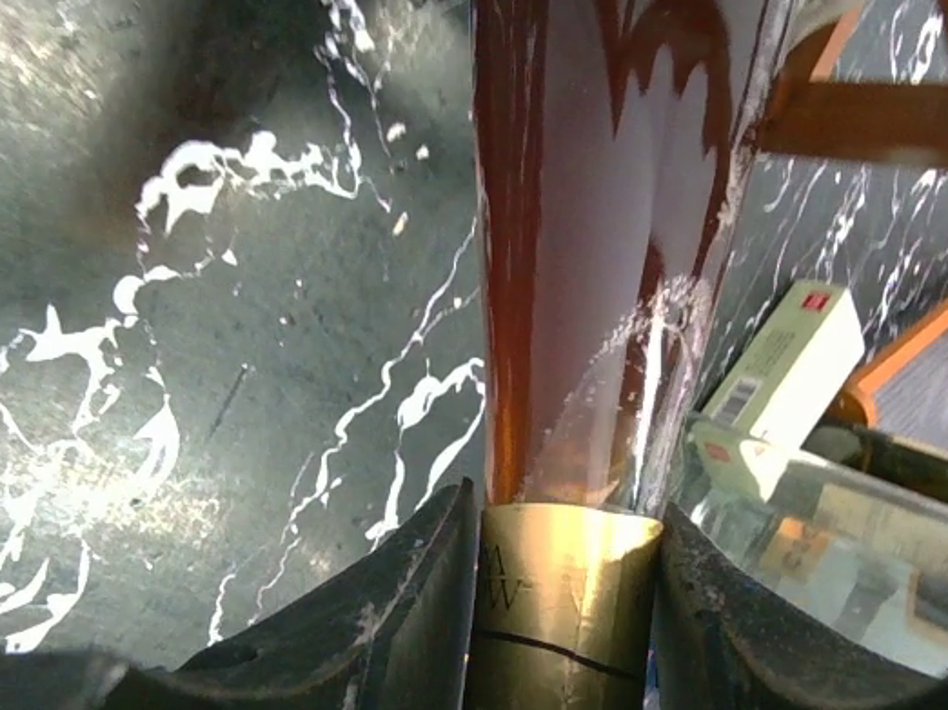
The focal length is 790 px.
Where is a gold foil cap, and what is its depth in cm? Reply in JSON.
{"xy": [569, 556], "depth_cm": 11.8}
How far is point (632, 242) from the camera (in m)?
0.130
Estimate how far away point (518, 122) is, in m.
0.138
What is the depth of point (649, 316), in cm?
13.1
